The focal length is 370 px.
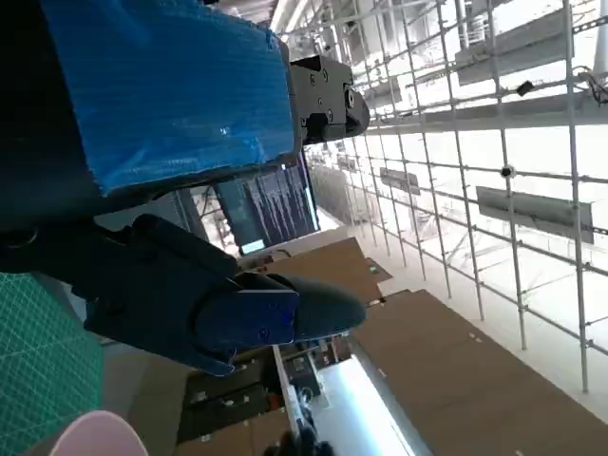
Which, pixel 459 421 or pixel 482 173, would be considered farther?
pixel 482 173

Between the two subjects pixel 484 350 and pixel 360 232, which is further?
pixel 360 232

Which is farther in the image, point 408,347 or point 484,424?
point 408,347

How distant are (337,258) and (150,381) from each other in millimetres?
2202

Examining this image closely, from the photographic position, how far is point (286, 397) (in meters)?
2.563

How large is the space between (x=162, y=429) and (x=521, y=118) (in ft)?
10.066

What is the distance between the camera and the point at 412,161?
3.890m

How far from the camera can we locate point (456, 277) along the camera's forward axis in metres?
3.775

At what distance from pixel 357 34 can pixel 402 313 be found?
3.268 meters

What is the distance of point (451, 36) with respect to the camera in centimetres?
297.1

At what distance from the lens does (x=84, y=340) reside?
18.34 inches

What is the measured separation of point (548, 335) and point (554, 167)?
1307 mm

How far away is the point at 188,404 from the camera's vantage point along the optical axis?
2.751m

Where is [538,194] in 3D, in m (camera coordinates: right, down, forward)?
(1.644, -0.253, 2.581)

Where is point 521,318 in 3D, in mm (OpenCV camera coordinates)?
(1752, 709, 2967)

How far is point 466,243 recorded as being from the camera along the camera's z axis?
11.673 feet

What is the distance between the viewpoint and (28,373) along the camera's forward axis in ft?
1.154

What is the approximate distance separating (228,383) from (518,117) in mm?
2861

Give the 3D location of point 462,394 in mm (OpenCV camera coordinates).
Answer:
(939, 969, 2180)

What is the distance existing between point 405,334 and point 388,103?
2.601 meters

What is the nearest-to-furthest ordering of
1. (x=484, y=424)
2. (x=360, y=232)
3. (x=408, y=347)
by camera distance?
(x=484, y=424) < (x=408, y=347) < (x=360, y=232)

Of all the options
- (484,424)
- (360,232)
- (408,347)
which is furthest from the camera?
(360,232)

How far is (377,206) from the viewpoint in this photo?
5.190 m
